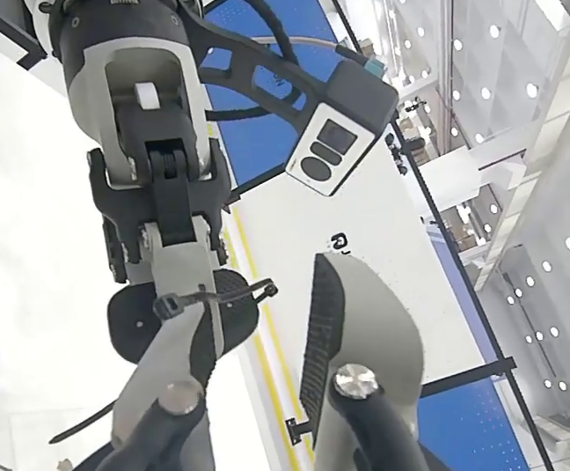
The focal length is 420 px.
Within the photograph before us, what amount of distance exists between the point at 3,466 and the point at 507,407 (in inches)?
57.69

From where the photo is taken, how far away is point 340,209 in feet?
5.334

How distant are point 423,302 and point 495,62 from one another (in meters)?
3.385

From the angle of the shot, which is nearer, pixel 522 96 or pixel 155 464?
pixel 155 464

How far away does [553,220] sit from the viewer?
4.356m

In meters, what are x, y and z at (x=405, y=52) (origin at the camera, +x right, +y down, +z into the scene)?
(1.281, -1.974, 4.589)

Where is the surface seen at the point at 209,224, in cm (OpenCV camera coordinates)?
(-2.9, -0.5, 16.2)

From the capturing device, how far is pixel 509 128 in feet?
13.540

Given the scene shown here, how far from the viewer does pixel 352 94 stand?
19.9 cm

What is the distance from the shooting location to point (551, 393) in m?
5.108

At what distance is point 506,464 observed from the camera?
132.1 centimetres

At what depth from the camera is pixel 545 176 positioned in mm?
4105

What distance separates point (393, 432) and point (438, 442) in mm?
1509

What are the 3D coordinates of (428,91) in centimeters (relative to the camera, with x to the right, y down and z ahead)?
(154.5, -157.1, 464.5)

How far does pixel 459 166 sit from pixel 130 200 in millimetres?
4061

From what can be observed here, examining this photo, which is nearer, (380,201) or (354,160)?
(354,160)

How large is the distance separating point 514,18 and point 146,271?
3920 millimetres

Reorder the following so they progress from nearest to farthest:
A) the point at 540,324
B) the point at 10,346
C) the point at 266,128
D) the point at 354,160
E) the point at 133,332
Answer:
the point at 133,332 → the point at 354,160 → the point at 10,346 → the point at 266,128 → the point at 540,324

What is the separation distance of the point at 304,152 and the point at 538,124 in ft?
12.656

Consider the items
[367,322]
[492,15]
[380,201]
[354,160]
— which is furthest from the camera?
[492,15]

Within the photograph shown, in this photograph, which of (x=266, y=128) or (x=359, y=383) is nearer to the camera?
(x=359, y=383)

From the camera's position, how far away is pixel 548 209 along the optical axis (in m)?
4.368

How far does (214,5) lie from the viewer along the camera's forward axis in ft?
6.283
